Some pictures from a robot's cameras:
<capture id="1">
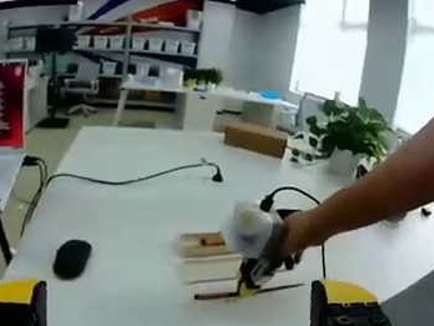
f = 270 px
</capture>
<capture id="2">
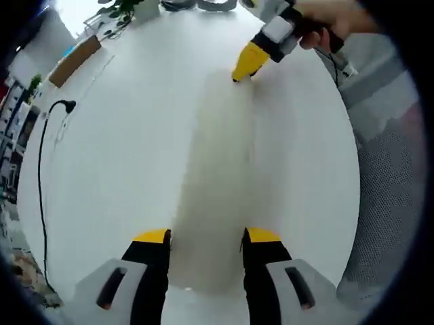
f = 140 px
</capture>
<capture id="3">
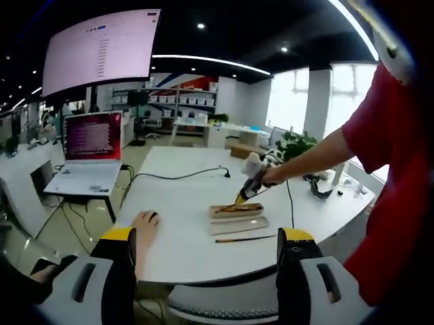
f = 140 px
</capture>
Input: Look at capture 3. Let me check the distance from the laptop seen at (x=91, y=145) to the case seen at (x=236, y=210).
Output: 28.8 inches
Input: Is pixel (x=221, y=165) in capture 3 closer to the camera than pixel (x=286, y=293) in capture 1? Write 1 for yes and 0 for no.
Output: 0
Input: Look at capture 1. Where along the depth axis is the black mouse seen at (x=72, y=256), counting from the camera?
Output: 16.1 inches
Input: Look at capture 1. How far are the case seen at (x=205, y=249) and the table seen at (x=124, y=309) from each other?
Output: 8.8 inches
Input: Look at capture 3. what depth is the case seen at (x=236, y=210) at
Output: 22.2 inches
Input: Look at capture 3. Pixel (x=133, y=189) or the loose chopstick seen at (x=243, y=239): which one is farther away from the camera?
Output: pixel (x=133, y=189)
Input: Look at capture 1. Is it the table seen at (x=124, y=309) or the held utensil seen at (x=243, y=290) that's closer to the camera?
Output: the table
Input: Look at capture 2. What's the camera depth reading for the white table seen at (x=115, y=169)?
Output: 5.9 inches
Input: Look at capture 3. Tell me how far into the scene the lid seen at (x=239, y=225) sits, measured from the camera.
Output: 19.6 inches
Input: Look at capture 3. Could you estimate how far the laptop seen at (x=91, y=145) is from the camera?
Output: 19.7 inches
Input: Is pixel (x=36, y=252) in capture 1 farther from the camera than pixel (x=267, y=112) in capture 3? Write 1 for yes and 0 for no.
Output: 0
